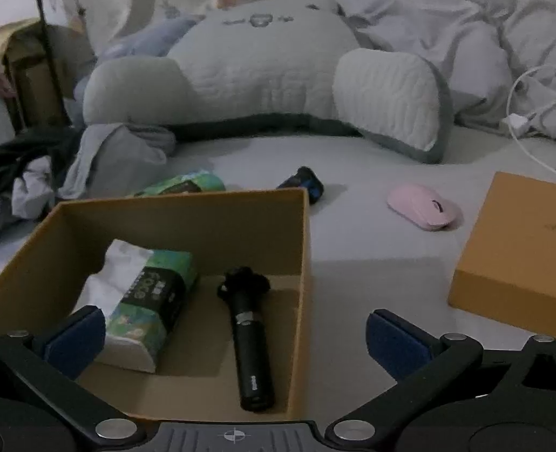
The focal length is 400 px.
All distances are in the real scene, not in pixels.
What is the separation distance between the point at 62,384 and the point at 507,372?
88mm

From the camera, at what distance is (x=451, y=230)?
1.634 feet

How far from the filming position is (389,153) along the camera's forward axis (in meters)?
0.726

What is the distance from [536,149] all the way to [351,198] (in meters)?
0.451

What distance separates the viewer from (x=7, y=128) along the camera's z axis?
4.199 ft

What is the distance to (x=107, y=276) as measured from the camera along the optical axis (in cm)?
40.2

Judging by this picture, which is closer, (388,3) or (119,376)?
(119,376)

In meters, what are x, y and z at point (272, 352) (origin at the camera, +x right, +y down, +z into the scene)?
(-0.004, 0.119, 0.369)

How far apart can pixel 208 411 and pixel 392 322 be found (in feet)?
0.841

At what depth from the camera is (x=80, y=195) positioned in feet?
1.880

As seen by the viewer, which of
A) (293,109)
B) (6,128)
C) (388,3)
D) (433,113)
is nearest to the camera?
(433,113)

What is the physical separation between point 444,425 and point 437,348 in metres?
0.038

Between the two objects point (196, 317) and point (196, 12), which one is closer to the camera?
point (196, 317)

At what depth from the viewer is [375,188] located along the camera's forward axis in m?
0.622

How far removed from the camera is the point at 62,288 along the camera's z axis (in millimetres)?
417

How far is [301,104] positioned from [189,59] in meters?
0.261

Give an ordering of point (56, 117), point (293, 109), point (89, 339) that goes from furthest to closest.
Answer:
point (56, 117) → point (293, 109) → point (89, 339)

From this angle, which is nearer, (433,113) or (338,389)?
(338,389)

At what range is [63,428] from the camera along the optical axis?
0.170ft

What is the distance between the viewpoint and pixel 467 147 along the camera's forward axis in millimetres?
730

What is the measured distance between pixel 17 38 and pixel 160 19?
62.1cm

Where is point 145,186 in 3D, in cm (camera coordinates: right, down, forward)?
(-21.9, -6.6, 64.4)

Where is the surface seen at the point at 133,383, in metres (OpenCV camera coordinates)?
(-0.134, 0.152, 0.348)
